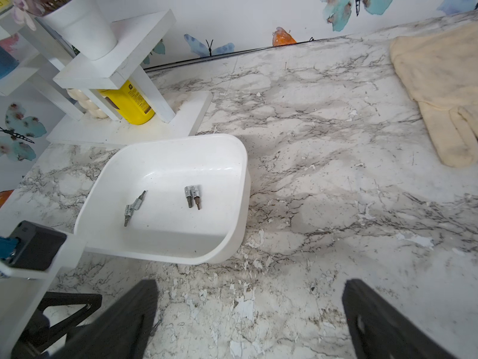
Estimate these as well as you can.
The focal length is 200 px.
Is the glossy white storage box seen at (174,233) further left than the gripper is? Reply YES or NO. YES
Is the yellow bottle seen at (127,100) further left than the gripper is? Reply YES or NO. YES
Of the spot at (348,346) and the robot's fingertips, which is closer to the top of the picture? The robot's fingertips
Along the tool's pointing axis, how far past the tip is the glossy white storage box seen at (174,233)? Approx. 17.1 cm
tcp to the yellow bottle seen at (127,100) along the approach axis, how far Approx. 33.8 cm
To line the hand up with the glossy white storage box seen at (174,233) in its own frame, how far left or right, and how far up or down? 10.6 cm left, then 11.6 cm down
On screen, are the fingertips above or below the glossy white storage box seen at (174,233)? Below
